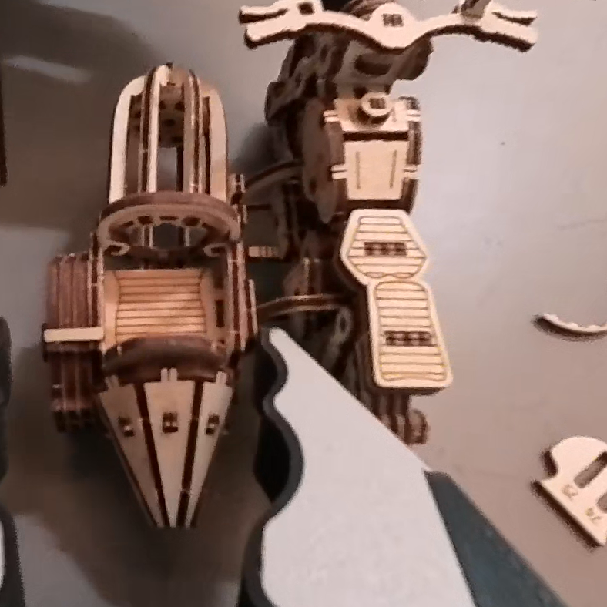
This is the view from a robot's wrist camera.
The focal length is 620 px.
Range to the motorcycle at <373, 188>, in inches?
5.8 inches
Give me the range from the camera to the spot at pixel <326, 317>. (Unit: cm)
15.1 centimeters
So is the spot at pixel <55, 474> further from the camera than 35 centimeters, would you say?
Nope
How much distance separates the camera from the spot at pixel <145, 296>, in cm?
13.8 centimeters
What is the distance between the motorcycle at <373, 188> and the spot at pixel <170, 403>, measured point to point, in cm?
6.4 centimeters
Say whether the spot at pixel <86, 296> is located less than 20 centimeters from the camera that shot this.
Yep
